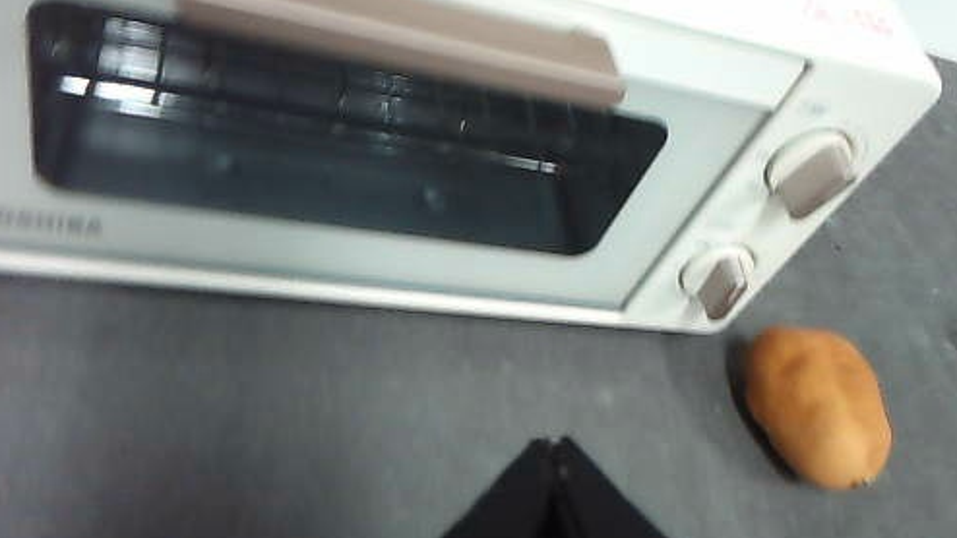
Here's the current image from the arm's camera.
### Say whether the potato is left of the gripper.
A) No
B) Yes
A

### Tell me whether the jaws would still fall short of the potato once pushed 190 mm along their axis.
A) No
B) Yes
B

